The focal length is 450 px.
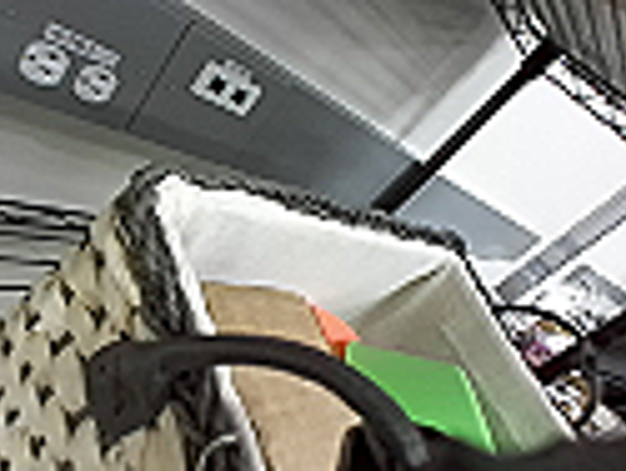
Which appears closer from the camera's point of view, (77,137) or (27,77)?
(27,77)

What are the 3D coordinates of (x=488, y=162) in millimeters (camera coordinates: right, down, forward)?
(335, -139, 873)

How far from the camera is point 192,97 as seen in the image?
0.436m

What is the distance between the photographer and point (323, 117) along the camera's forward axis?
544 mm

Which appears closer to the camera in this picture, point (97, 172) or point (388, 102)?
point (97, 172)

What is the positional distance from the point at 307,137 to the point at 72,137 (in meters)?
0.260

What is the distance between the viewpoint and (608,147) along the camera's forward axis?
1073mm

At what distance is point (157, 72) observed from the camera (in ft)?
1.313

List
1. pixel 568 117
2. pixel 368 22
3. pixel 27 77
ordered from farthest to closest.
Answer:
pixel 568 117
pixel 368 22
pixel 27 77

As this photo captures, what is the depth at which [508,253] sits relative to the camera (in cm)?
131.7

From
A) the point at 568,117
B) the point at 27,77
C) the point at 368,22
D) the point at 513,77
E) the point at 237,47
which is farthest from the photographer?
the point at 568,117

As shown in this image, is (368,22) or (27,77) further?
(368,22)

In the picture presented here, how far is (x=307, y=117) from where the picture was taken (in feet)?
1.743

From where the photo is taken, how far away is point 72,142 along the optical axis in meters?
0.451

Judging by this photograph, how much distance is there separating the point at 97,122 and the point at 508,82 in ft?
1.790

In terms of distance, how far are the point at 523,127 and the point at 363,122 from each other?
406 mm

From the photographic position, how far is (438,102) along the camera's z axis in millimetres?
704

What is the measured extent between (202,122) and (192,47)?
0.260ft

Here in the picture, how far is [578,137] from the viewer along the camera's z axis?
972 mm

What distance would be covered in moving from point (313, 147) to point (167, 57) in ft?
0.735

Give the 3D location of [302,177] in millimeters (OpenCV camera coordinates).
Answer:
(-14, -78, 611)

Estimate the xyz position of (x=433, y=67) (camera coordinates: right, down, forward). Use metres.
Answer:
(0.168, -0.236, 0.642)

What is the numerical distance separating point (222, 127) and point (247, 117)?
0.030m
